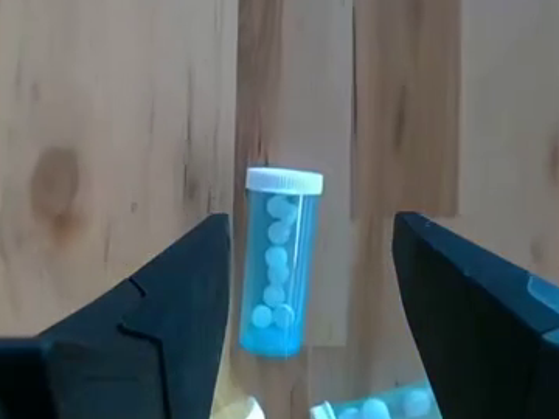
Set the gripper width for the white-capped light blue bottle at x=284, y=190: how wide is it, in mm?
24 mm

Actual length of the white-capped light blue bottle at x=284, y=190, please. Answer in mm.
69 mm

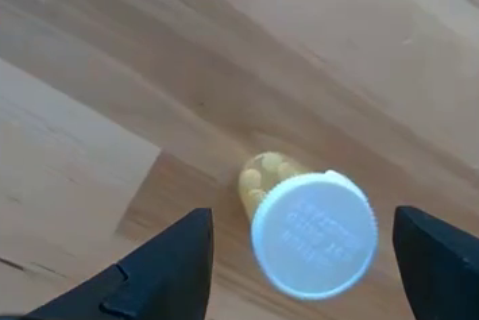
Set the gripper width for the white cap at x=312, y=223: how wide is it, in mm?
27 mm

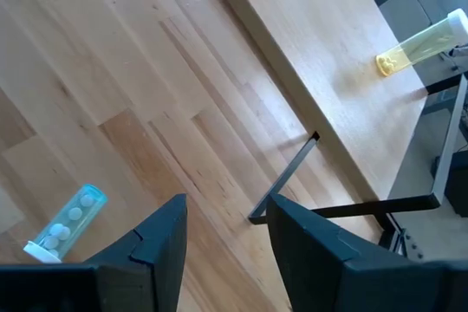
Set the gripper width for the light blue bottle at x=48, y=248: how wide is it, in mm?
23 mm

